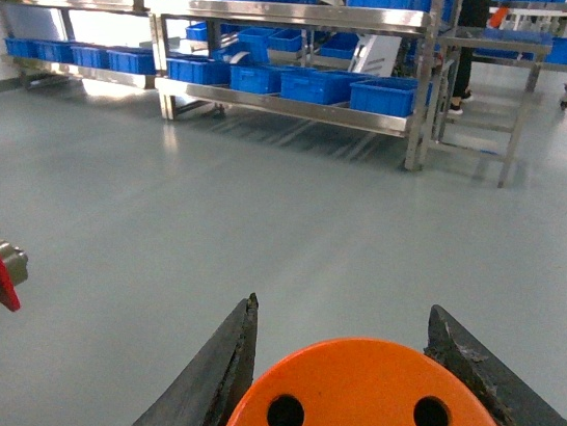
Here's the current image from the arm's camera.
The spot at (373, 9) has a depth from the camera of 2.1 metres.
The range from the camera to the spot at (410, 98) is 2.4 metres.
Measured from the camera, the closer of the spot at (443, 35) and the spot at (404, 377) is the spot at (404, 377).
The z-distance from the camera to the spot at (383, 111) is 2.4 metres.
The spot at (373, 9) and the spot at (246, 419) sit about 2.4 metres from each other.
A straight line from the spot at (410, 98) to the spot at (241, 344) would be 2.5 metres long.
